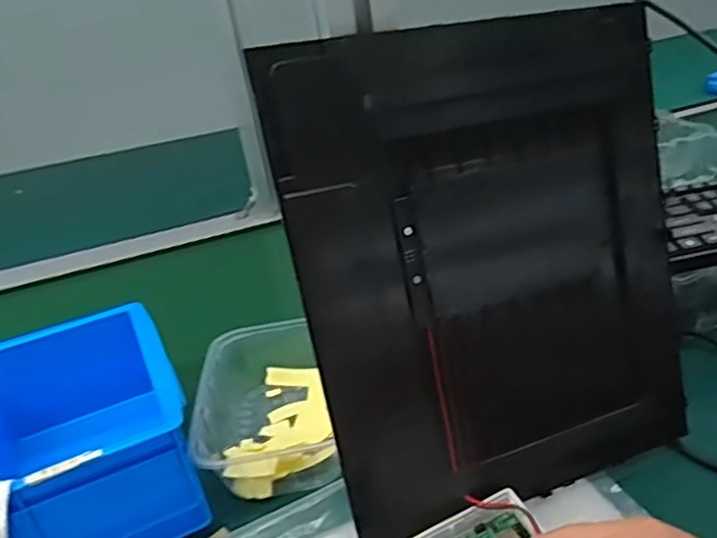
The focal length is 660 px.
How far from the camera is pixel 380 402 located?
0.380 m

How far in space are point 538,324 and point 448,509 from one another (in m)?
0.126

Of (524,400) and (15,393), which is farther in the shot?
(15,393)

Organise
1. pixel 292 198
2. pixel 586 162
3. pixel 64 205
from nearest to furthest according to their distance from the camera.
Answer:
pixel 292 198
pixel 586 162
pixel 64 205

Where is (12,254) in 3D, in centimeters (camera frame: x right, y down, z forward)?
(-51.9, -2.0, 110.0)

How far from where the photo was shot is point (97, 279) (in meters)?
1.036

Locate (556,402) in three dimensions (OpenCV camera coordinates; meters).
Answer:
(0.131, 0.087, 0.414)

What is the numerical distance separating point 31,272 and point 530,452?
2.557 feet

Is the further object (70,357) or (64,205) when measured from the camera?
(64,205)

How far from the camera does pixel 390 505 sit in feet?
1.264

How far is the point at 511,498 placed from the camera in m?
0.401

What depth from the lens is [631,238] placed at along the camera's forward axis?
16.40 inches

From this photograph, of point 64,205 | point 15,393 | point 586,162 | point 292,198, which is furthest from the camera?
point 64,205

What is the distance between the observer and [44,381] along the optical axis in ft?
1.874

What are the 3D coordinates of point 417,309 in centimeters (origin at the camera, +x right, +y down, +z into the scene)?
(3.6, 2.3, 37.7)

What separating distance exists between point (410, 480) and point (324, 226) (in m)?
0.158

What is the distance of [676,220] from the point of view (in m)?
0.565

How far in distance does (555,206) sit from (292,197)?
0.161m

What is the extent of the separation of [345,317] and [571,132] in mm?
176

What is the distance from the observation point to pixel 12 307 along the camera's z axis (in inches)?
37.91

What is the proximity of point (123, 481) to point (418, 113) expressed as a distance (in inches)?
11.06

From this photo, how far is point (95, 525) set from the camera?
0.418 m

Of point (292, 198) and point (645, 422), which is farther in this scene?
point (645, 422)
